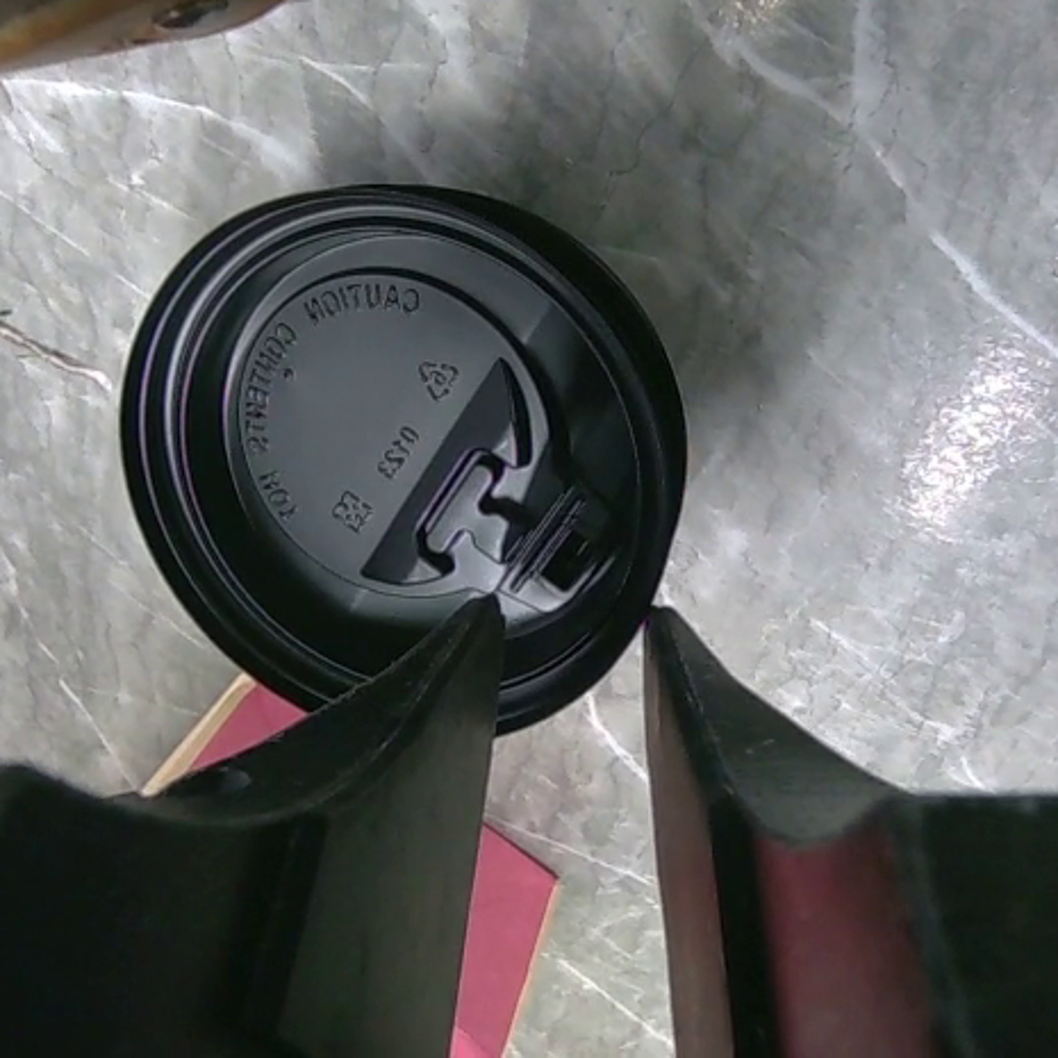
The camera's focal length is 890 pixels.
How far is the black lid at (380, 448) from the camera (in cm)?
14.9
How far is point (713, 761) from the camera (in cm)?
8.3
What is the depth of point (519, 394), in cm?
14.6
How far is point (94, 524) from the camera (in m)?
0.230
